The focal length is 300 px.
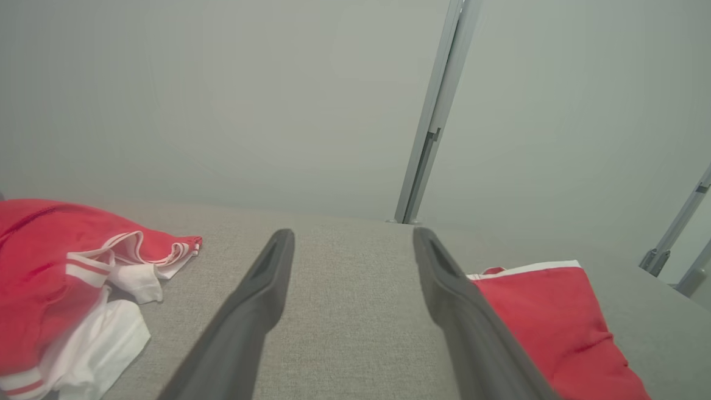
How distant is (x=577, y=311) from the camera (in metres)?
0.27

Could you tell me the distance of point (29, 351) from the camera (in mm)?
172

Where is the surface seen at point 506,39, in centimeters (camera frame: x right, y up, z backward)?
(33.3, 35.4, -65.1)

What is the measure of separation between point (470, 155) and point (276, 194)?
48.3 cm

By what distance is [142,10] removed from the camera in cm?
52.4

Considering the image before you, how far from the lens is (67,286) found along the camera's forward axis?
0.20m

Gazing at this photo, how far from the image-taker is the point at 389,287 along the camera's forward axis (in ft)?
1.13

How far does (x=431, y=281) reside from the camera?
85mm

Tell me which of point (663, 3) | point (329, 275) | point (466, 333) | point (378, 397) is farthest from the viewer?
point (663, 3)

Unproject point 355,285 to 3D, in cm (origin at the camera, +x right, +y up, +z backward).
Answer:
(0.1, -9.4, -33.8)

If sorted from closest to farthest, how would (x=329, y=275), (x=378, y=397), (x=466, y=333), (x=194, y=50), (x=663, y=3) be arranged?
(x=466, y=333) → (x=378, y=397) → (x=329, y=275) → (x=194, y=50) → (x=663, y=3)

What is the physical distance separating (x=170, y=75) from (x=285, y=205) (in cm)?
35.2

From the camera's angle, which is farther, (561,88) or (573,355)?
(561,88)

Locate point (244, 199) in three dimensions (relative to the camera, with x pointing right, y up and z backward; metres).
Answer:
(-0.258, 0.000, -0.711)

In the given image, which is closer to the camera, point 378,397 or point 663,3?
point 378,397

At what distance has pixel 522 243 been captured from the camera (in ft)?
1.78

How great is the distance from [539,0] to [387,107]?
0.40m

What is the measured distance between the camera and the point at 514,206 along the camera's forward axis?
0.84m

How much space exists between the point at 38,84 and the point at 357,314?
725 millimetres

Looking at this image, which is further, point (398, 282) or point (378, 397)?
point (398, 282)

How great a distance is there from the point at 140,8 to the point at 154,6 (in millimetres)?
25

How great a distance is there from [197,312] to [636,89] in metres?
1.05

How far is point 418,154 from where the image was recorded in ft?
2.40
